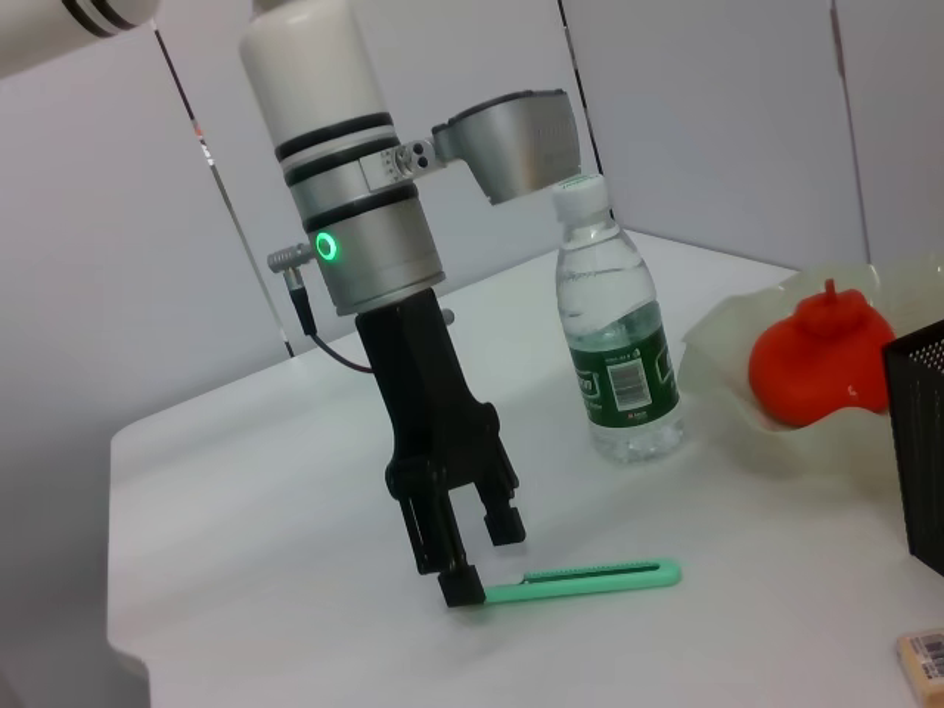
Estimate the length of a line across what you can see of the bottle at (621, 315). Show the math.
Actual size ~ 5.7 cm
Edge pixels: (564, 328), (657, 308)
Size in the image = sqrt((657 - 564)**2 + (328 - 308)**2) = 95 px
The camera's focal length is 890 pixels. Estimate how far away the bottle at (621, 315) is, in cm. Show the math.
Distance from the camera = focal length * actual size / size in the image = 890 * 5.7 / 95 = 53.4 cm
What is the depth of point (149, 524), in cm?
68.9
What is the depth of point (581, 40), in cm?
96.0
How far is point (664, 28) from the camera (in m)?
0.815
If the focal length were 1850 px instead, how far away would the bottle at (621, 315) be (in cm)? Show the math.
Distance from the camera = focal length * actual size / size in the image = 1850 * 5.7 / 95 = 111.0 cm
